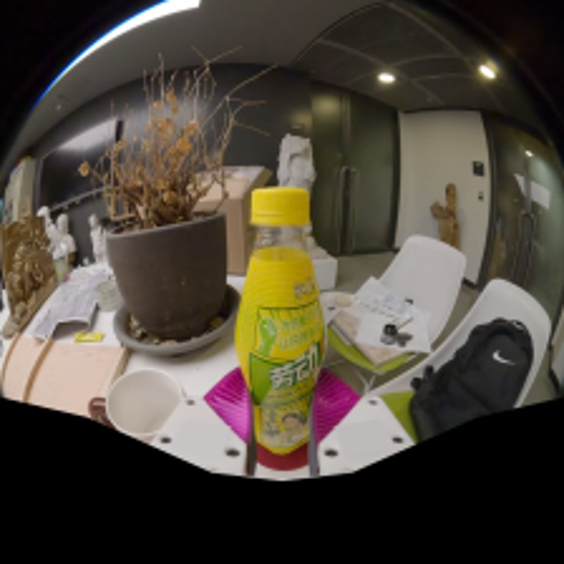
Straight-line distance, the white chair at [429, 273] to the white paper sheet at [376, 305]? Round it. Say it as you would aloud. thirty centimetres
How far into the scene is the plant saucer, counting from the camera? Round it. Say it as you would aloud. forty-two centimetres
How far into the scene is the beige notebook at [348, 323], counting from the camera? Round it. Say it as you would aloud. eighty-six centimetres
